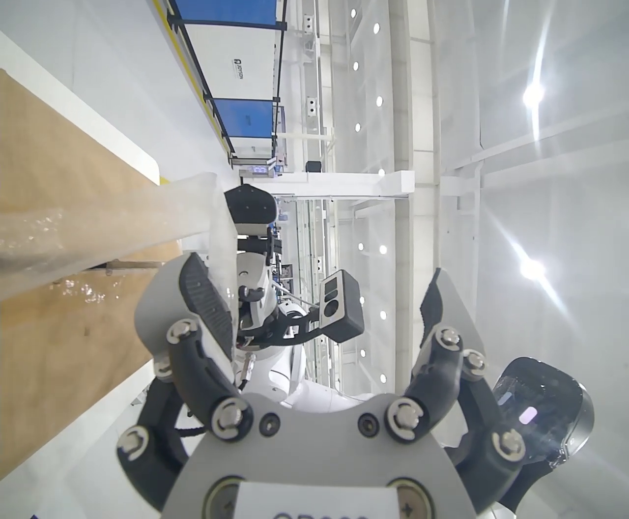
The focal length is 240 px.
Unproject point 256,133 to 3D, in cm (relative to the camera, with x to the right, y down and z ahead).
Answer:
(-133.7, -263.1, 482.9)

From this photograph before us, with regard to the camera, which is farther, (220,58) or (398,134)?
(398,134)

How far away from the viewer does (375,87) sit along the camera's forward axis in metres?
7.87

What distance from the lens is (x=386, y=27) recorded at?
6866mm

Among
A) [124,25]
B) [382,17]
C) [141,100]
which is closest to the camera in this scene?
[124,25]

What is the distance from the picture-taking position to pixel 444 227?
7700 millimetres

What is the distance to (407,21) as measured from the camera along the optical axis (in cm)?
662.1

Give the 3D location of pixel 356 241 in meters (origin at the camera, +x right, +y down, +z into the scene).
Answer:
(1.459, -0.747, 9.669)

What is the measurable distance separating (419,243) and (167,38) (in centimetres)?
773.9

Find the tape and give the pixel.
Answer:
(134, 265)

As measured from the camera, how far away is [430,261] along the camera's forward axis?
8.08 meters

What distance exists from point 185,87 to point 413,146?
668.8 cm

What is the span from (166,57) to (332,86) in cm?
737.3

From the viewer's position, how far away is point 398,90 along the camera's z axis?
762.9cm

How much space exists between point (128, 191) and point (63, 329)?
0.16m

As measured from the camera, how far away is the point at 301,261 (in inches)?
368.24

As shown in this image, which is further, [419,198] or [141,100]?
[419,198]

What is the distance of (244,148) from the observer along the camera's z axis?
5.60 meters
